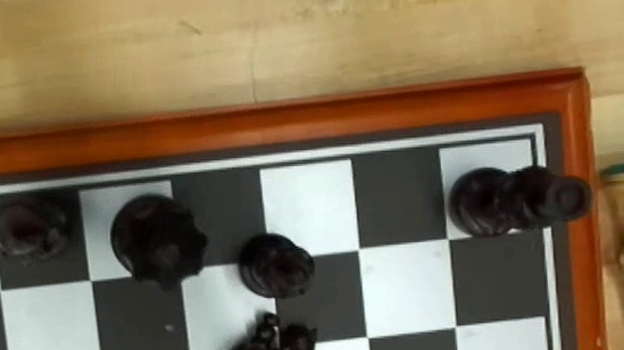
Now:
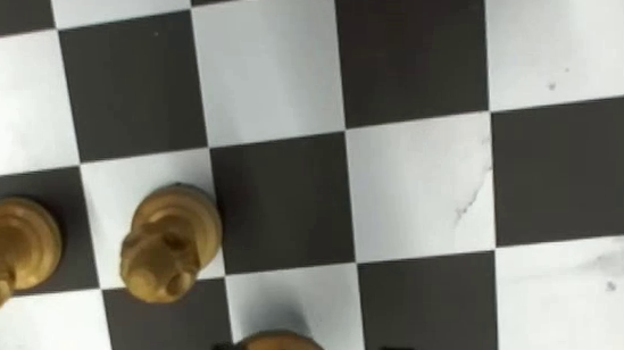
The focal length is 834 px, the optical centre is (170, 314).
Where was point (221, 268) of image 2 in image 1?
out of view
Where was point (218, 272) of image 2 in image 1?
out of view
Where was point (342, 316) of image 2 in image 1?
out of view
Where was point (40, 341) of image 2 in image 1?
out of view
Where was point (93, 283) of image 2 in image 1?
out of view
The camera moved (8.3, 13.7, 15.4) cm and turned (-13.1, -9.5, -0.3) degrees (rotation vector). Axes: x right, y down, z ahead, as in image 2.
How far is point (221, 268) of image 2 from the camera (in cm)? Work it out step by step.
Same point in image 1: out of view, so can't triangulate
Estimated depth ≈ 26.2 cm
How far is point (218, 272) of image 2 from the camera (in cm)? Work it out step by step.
Same point in image 1: out of view, so can't triangulate
Estimated depth ≈ 26.2 cm
